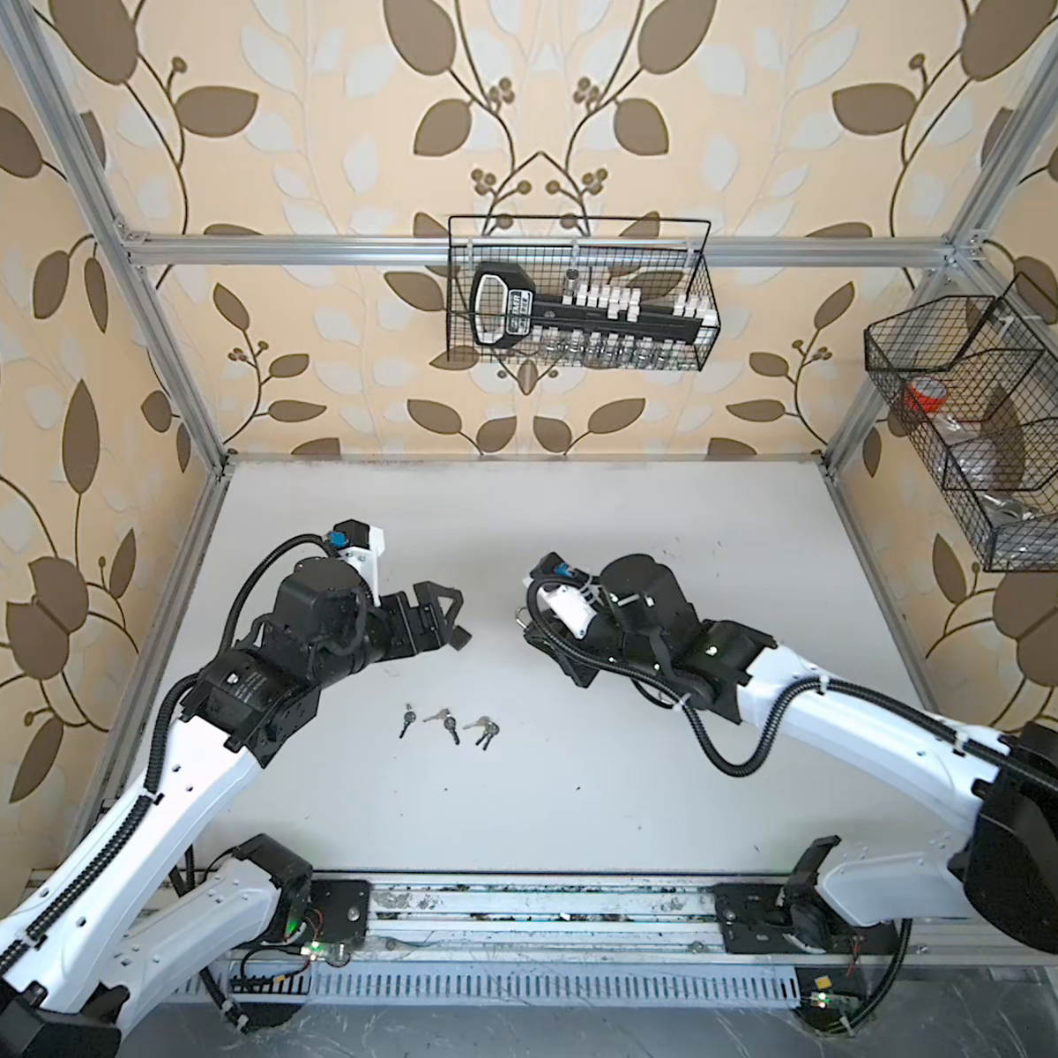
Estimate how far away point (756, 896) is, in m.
0.766
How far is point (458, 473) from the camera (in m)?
1.224
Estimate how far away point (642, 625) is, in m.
0.620
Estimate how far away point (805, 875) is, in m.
0.658
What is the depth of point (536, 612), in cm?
59.0
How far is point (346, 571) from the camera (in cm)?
55.8
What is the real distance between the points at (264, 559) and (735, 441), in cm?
92.8
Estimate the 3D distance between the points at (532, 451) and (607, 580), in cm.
66.0
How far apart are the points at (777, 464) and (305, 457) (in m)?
0.894
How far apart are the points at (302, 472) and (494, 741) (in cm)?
63.3
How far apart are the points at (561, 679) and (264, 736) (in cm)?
33.3
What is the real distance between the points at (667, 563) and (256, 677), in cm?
75.5
